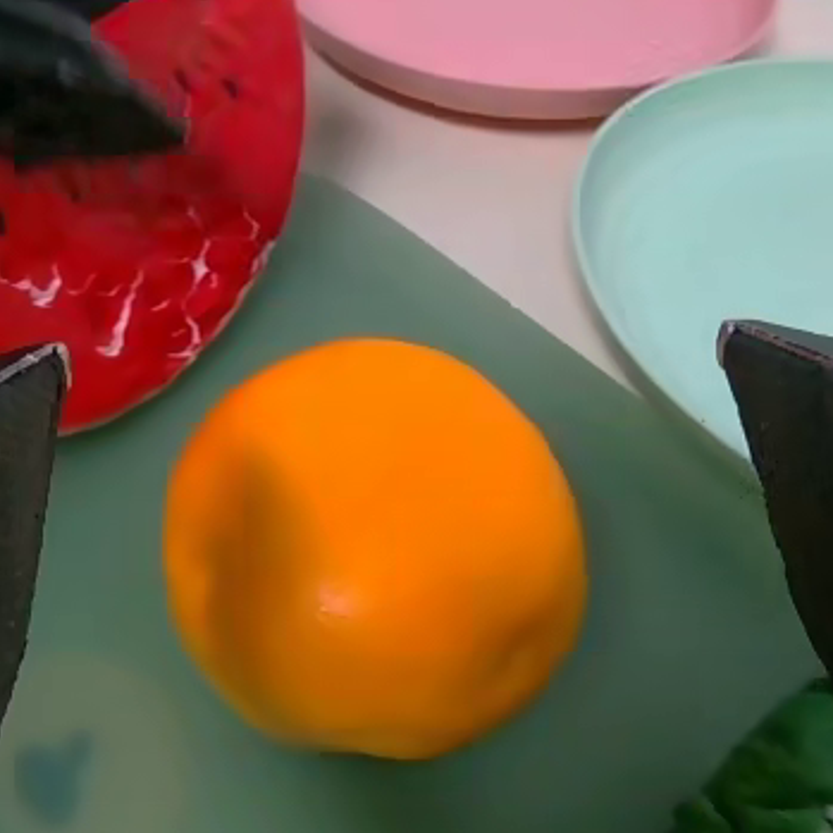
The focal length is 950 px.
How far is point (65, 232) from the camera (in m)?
0.215
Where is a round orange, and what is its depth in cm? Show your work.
Pixel: (375, 545)
Edge pixels: (277, 365), (465, 741)
Apparent size = √((465 - 277)² + (741 - 365)²) = 420 px
Real size ≈ 7.0 cm
Depth = focal length · real size / apparent size = 950 · 7.0 / 420 = 15.8 cm
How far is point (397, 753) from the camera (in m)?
0.149
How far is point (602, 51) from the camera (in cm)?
34.7
